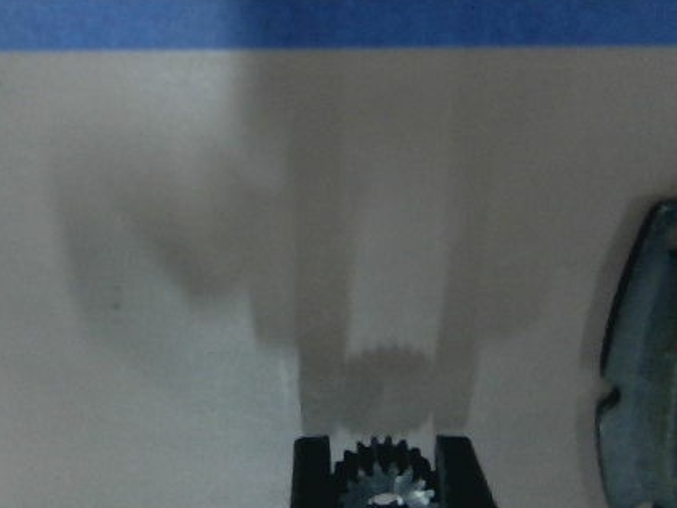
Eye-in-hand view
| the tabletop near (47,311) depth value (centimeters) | 14.9 |
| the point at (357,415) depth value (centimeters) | 16.6 |
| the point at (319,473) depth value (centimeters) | 14.2 |
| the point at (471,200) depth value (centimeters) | 14.2 |
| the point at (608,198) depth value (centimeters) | 14.3 |
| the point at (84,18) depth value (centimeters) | 12.2 |
